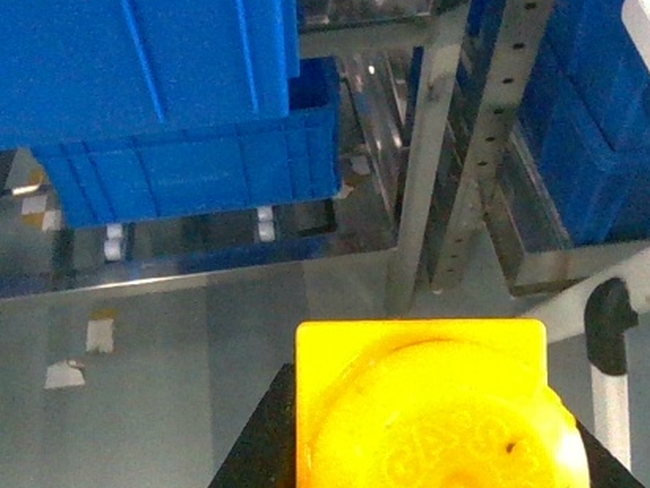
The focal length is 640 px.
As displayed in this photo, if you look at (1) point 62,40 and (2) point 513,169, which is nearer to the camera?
(1) point 62,40

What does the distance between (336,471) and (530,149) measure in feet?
2.930

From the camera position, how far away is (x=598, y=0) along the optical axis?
662 mm

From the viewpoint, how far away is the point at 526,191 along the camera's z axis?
35.32 inches

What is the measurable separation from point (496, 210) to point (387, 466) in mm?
898

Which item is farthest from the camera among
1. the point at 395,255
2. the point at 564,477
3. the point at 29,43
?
the point at 395,255

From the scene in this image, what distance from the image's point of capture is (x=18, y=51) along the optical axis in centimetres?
38.4

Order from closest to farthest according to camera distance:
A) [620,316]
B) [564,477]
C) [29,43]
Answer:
[564,477]
[29,43]
[620,316]

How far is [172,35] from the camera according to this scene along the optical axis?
389 millimetres

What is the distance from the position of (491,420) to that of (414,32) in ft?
1.886

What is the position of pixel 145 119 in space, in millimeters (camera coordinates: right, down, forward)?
(-118, -82, 424)

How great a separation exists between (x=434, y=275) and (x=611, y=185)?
31.1 cm

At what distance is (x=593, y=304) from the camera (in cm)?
56.5

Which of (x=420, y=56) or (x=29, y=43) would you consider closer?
(x=29, y=43)

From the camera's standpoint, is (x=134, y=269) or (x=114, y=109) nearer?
(x=114, y=109)

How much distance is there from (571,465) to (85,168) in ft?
2.792

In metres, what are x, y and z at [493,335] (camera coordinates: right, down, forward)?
(0.021, 0.011, 0.078)

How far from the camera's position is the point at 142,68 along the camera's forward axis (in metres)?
0.404

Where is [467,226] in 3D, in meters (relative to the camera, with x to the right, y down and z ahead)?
(0.195, -0.024, 0.867)

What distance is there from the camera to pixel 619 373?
57.0 cm

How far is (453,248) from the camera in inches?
36.14

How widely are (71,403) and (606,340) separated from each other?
0.842 m

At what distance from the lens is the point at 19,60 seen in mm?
388
